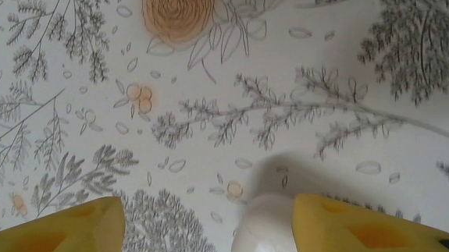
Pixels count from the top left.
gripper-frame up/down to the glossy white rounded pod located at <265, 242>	Down: 3.1 cm
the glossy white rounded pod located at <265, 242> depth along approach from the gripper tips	1.3 cm
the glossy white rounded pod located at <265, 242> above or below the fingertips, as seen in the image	Below
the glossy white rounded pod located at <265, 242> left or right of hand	Right
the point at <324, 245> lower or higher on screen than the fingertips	Lower
